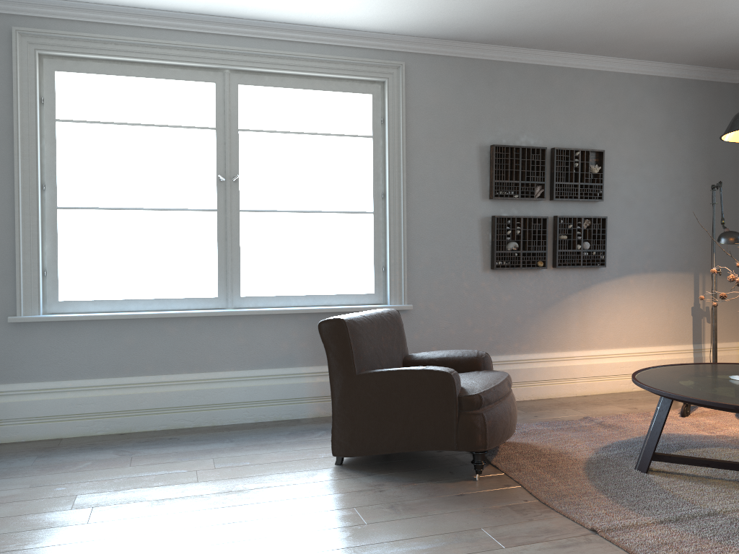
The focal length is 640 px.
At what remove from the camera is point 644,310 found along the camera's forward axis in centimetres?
540

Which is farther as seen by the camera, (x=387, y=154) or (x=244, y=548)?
(x=387, y=154)

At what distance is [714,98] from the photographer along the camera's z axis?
560 centimetres

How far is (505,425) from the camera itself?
10.7ft

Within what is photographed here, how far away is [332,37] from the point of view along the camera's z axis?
4.55 m

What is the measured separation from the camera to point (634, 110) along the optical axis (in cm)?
535

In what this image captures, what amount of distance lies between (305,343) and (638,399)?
2.63m

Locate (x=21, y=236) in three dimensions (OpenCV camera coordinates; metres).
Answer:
(-2.16, -0.22, 3.96)

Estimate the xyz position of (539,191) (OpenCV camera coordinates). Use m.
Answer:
(1.35, -0.65, 5.08)

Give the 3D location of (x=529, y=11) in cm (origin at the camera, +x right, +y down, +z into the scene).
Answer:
(106, -173, 424)

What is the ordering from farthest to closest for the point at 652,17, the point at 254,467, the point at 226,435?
the point at 652,17
the point at 226,435
the point at 254,467

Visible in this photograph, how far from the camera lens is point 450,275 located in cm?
486

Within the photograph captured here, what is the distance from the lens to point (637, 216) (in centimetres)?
537

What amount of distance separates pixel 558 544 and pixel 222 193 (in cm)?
305

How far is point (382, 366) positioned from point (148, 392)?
1657mm

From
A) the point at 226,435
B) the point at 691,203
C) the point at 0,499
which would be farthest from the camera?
the point at 691,203

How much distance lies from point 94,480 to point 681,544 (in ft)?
8.76

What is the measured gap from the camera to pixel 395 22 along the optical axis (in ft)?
14.4

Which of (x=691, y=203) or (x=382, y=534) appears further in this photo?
(x=691, y=203)

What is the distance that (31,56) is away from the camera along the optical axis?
3.99 m

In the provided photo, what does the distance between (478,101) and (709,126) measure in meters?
2.23

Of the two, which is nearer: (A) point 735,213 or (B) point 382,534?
(B) point 382,534

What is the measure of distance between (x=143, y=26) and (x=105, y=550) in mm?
3238
